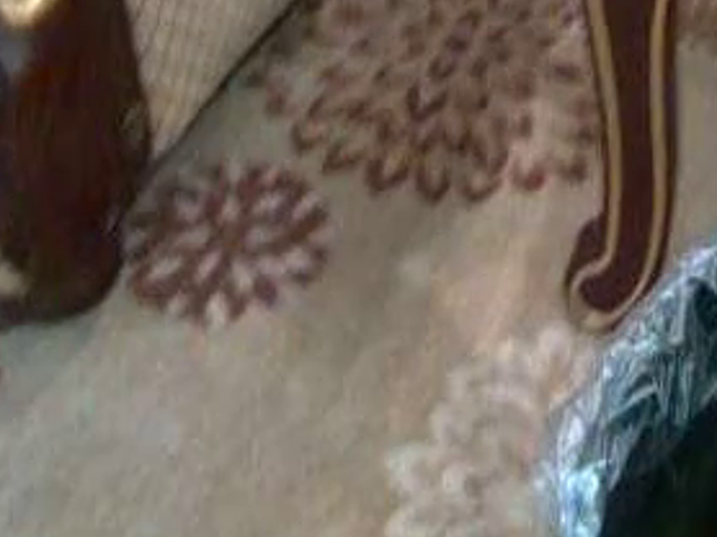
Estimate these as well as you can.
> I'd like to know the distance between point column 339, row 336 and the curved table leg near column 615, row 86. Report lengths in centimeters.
32.1
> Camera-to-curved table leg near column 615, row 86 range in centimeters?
69.5
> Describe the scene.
A blurry view looks down at a beige carpet with flower-like patterns, some dark reddish and one pale. A dark, glossy wooden piece stands at the left, and a curved dark leg with tan edging is at the upper right. Something shiny and crinkled, with a black area beside it, fills the lower right corner.
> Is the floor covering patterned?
Yes, it is patterned.
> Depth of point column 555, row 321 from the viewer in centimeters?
82.9
